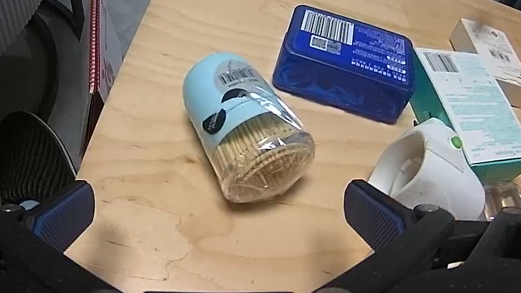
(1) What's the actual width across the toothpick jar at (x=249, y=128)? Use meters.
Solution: That'd be about 0.05m.
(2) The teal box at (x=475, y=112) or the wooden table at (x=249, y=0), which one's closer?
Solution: That would be the teal box.
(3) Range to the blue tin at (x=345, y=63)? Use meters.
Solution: Roughly 0.23m from the viewpoint.
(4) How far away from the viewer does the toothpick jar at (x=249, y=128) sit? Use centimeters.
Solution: The toothpick jar at (x=249, y=128) sits about 18cm away.
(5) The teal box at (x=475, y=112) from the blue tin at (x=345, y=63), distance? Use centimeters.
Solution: Roughly 10cm.
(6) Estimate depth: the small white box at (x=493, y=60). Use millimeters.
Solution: Its depth is about 271mm.
